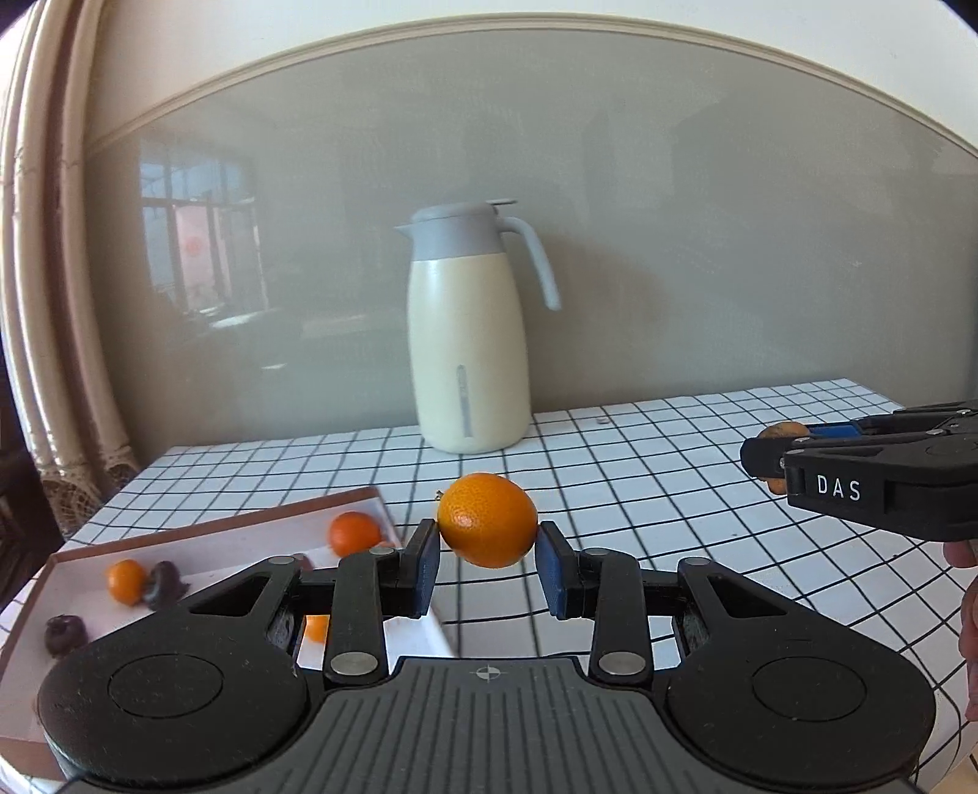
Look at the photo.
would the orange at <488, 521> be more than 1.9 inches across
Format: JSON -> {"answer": false}
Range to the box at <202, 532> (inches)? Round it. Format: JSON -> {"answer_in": 13}
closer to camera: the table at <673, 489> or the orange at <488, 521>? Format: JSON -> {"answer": "orange"}
